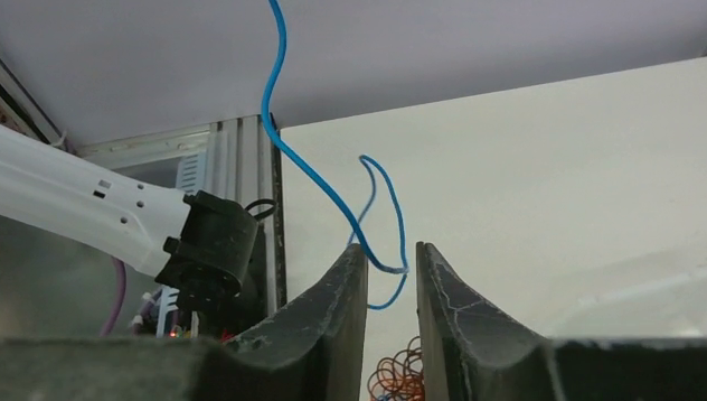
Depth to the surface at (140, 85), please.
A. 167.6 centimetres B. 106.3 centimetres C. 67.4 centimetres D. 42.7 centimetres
C
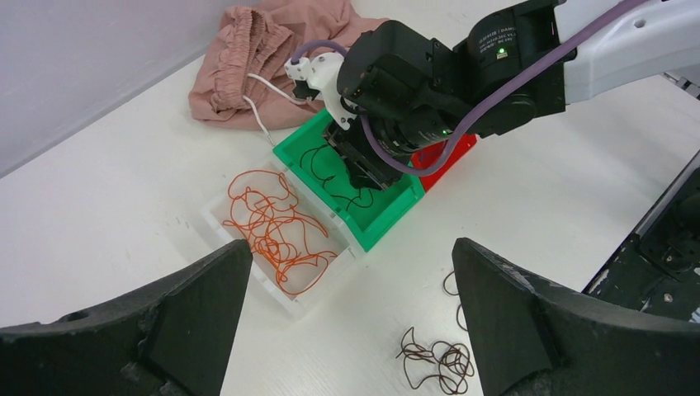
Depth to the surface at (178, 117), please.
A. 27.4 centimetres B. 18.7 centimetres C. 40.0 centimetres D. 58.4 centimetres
D
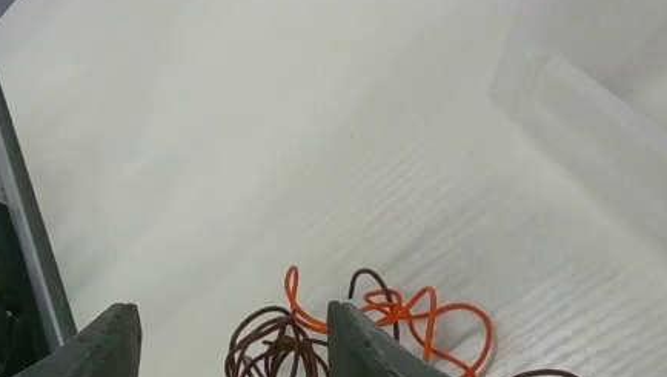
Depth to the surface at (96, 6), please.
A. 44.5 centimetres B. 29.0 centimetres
A
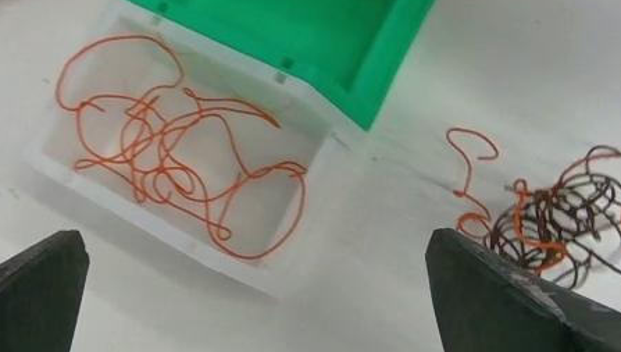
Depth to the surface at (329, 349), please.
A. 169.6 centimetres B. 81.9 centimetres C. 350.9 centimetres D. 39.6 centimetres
D
